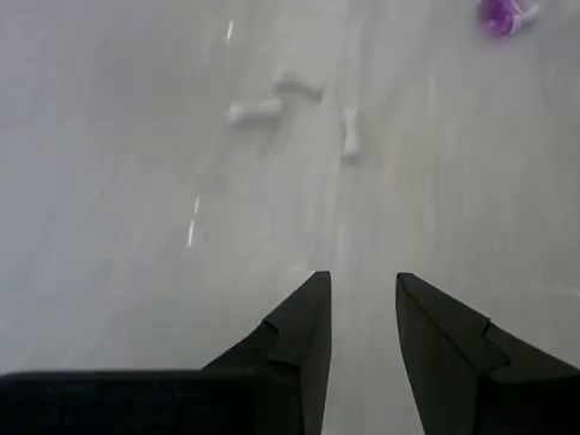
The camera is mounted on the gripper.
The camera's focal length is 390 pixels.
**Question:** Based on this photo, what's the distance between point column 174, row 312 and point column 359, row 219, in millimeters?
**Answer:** About 84 mm apart.

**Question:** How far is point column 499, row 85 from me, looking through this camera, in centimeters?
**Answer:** Approximately 19.9 cm.

